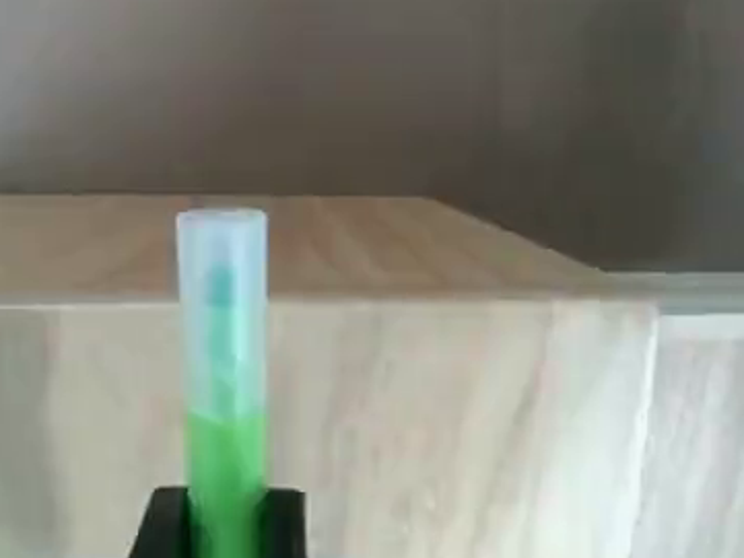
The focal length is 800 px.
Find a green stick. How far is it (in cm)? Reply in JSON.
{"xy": [225, 447], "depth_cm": 13.7}
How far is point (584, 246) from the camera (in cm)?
43.2
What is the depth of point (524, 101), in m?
0.410
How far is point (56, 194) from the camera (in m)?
0.390
